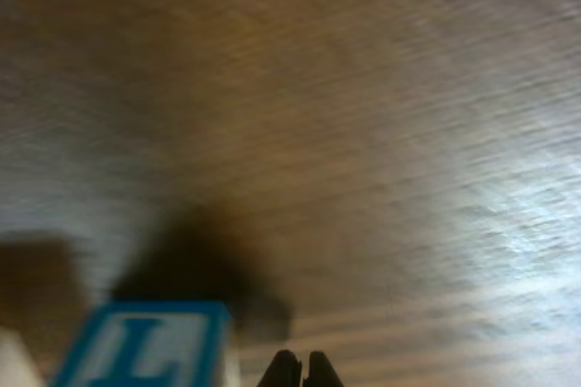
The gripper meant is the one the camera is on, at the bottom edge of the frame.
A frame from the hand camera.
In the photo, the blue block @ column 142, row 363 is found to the left of the gripper.
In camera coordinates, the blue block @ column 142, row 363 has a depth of 81 mm.
